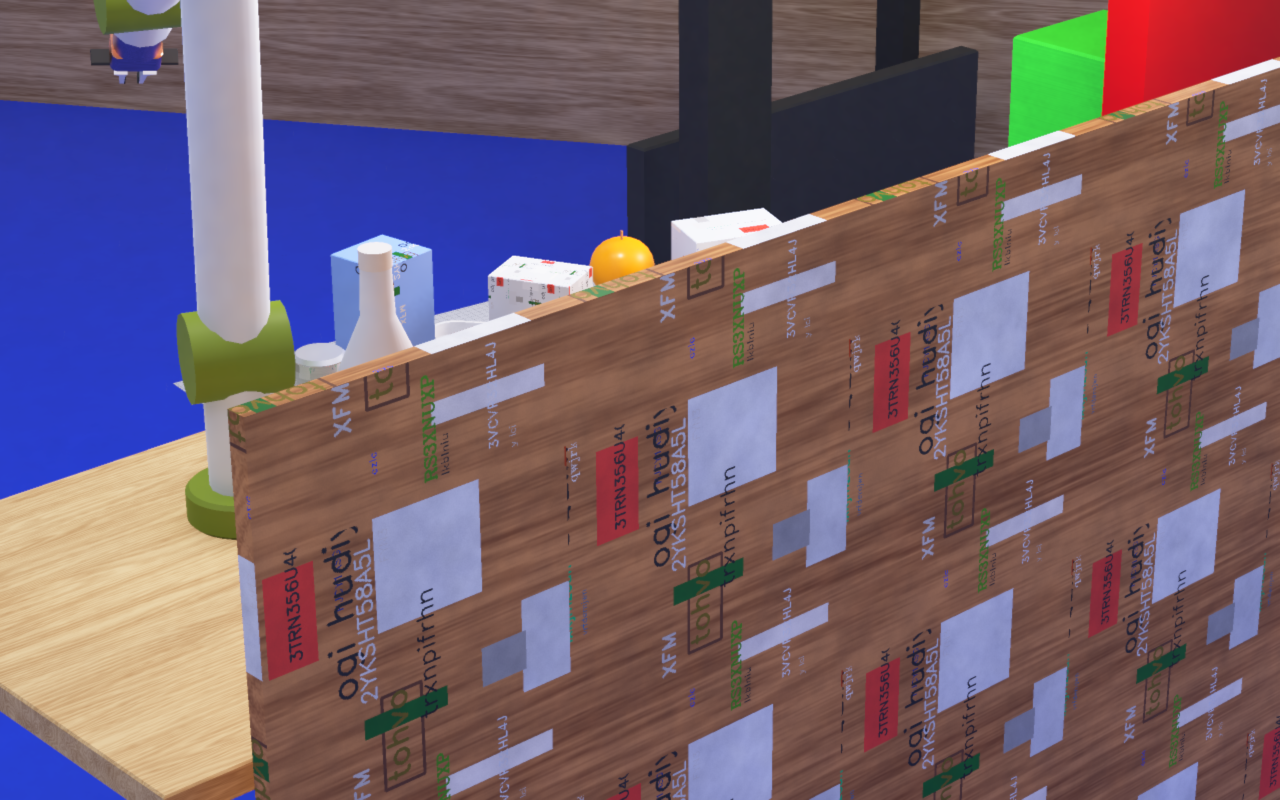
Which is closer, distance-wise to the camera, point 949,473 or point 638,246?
point 949,473

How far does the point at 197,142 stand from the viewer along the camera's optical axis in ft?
8.15

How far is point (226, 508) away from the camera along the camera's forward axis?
2.62 meters

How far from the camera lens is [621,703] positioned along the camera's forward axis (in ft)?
7.56

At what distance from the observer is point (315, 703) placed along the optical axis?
2.07 m

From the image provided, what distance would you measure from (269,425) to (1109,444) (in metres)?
1.00

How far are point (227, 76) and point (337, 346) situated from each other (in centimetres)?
35.8

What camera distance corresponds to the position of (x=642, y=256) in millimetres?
3157

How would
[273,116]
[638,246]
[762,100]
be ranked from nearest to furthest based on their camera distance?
[638,246]
[762,100]
[273,116]

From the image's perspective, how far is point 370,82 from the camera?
5.82m

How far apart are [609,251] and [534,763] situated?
1011 mm

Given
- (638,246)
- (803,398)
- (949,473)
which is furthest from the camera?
(638,246)

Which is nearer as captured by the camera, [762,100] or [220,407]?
[220,407]

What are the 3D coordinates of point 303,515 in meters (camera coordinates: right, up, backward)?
(-0.239, -0.082, -2.010)

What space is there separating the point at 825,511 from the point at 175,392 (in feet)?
7.77

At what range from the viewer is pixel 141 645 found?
8.023 feet

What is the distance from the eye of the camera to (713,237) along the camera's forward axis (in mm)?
3154

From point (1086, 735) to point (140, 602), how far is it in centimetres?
94.0

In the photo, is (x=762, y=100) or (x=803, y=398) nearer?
(x=803, y=398)

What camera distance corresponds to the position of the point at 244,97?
2462 mm

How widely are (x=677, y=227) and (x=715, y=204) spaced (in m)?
1.19

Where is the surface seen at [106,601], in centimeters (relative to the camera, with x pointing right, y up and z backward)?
(-47.6, -18.0, -252.1)

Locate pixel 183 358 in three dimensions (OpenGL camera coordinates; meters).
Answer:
(-0.422, 0.038, -2.613)
